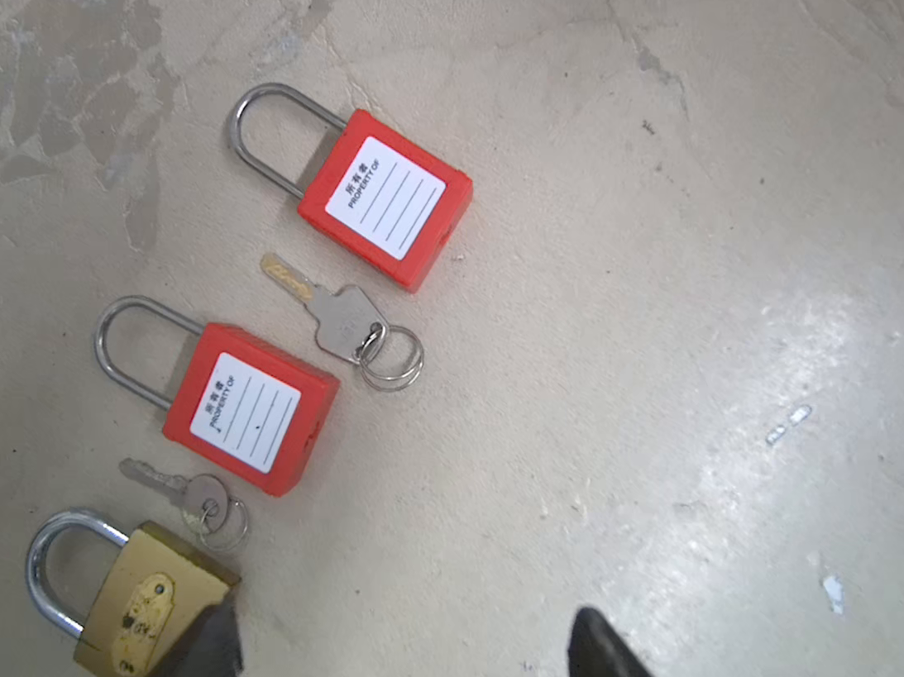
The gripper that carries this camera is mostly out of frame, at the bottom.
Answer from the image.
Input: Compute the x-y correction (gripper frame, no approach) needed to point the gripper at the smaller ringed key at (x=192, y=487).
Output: Left 7.3 cm and down 5.0 cm
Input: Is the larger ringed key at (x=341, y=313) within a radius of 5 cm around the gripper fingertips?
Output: No
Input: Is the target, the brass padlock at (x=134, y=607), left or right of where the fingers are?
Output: Left
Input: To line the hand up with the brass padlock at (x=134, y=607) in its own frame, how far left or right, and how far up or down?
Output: Left 8.6 cm and down 7.2 cm
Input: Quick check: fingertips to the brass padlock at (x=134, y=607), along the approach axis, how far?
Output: 6.4 cm
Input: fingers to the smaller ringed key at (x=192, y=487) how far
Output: 12.9 cm
